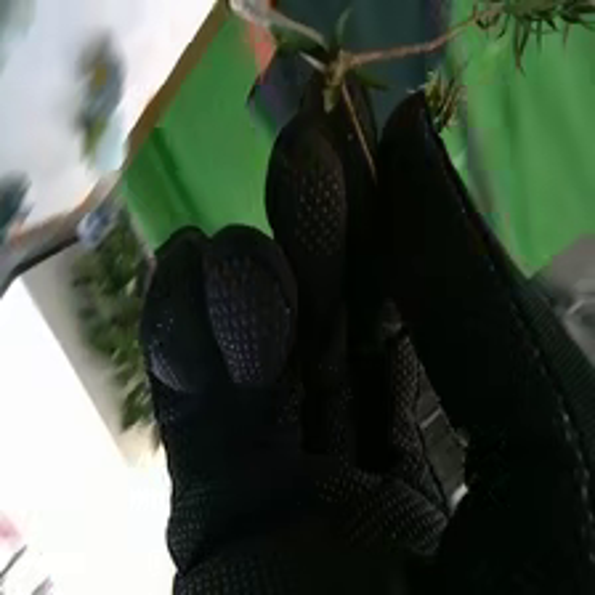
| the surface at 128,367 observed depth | 2.8 m. |
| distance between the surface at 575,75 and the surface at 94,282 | 3.2 m. |
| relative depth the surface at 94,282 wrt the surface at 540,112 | 1.3 m. |
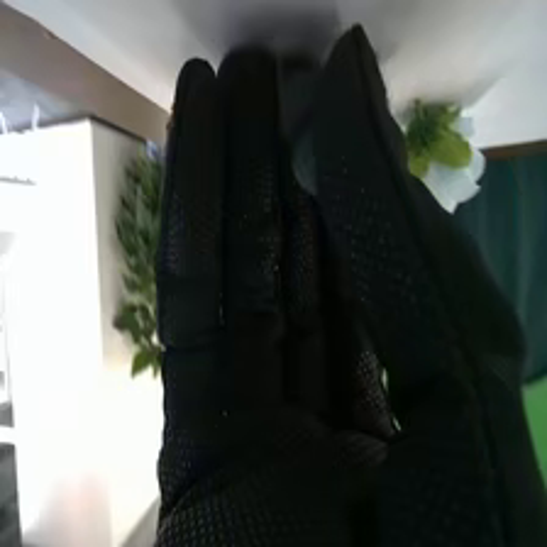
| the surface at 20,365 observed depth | 2.4 m. |
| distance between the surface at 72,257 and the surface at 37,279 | 0.3 m. |
